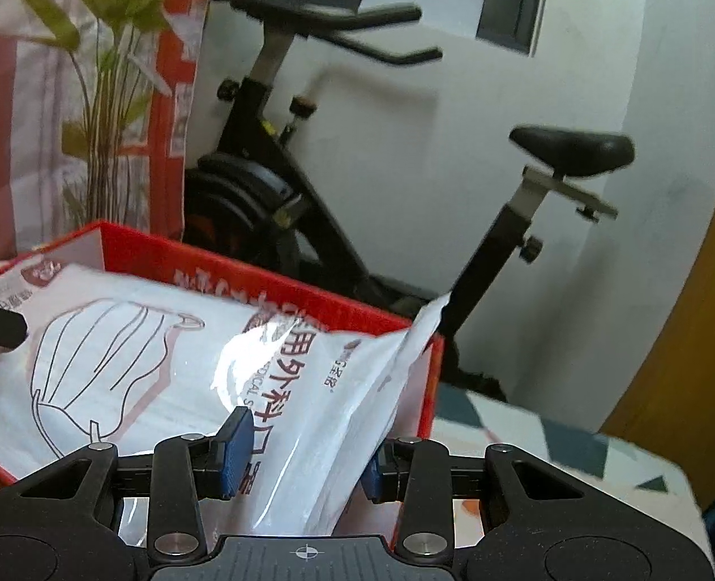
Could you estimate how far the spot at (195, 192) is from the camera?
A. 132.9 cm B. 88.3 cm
B. 88.3 cm
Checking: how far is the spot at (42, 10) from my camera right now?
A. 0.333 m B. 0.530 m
A. 0.333 m
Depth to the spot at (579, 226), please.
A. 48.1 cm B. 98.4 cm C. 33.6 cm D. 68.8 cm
B. 98.4 cm
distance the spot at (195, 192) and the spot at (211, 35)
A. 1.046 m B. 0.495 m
B. 0.495 m
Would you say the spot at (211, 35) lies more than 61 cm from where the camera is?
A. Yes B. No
A. Yes
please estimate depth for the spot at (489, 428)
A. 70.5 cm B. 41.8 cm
B. 41.8 cm
